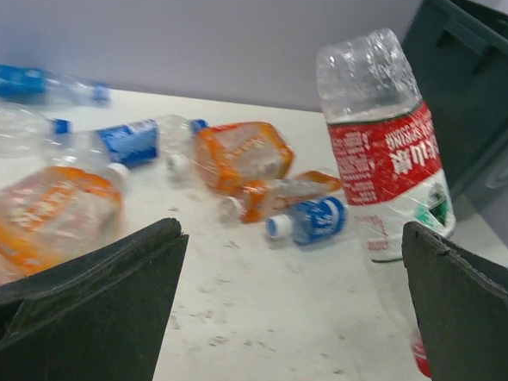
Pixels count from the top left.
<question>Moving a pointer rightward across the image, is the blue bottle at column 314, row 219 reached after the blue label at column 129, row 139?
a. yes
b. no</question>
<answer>a</answer>
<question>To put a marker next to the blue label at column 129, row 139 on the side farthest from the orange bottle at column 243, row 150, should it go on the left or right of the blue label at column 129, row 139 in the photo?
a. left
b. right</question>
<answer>a</answer>
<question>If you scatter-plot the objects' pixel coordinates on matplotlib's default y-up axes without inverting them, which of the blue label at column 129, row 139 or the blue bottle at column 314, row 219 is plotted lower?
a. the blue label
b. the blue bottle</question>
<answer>a</answer>
